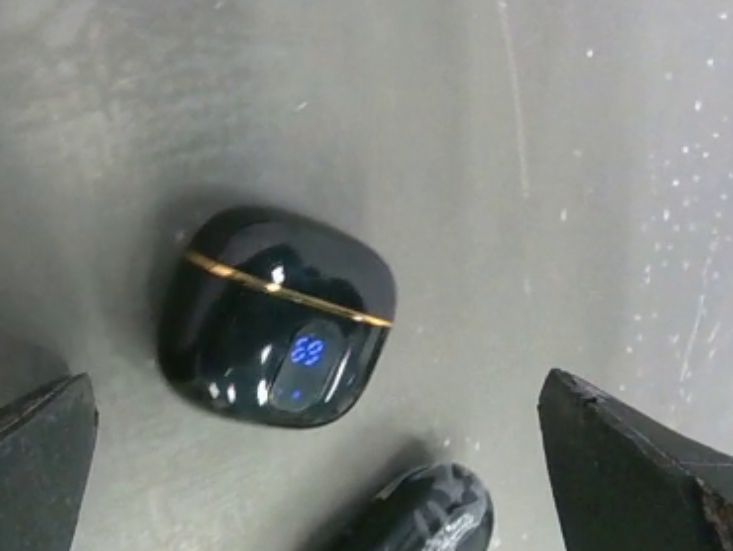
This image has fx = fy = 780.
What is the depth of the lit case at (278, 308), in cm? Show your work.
Physical size ≈ 4.2 cm
Edge pixels: (232, 418), (314, 223)
Apparent size = √((314 − 232)² + (418 − 223)²) = 212 px
Distance = focal length × physical size / apparent size = 780 × 4.2 / 212 = 15.5 cm
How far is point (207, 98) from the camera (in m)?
0.152
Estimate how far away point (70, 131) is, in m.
0.138
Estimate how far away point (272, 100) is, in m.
0.162
